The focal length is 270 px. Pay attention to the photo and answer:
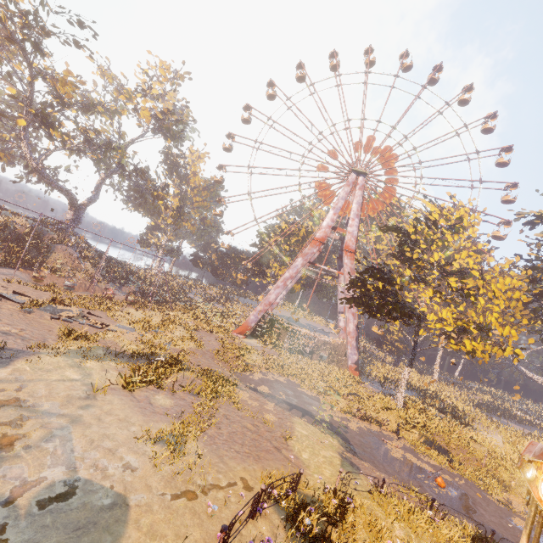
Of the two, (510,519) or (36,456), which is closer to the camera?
(36,456)

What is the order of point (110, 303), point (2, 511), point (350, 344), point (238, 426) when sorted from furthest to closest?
1. point (350, 344)
2. point (110, 303)
3. point (238, 426)
4. point (2, 511)

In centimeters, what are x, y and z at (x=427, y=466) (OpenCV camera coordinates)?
(974, 1218, 1698)

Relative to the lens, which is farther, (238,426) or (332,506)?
(238,426)

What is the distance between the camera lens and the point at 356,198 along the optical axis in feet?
124

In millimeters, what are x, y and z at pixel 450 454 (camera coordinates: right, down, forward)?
(12816, 13058, 19391)

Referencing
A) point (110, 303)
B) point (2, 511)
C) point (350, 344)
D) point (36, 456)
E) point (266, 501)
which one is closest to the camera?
point (2, 511)

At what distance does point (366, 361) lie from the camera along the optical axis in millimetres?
49625

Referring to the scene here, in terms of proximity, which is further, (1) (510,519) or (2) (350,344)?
(2) (350,344)

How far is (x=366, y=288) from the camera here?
25.6 metres

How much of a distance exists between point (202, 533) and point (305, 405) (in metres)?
14.1

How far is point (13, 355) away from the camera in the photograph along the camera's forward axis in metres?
11.3

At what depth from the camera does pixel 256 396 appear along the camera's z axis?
16750mm

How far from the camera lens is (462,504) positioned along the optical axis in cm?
1394

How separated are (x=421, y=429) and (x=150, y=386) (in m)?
20.5

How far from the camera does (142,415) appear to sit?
10602 mm

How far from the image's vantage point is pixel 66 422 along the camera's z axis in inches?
349

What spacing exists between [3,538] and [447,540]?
12.2 meters

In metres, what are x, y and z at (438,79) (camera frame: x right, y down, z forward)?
(25.23, -29.09, 41.09)

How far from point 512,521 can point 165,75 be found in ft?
198

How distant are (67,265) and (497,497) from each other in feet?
140

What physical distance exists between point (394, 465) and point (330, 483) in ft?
23.9

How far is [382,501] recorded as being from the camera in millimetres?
9961
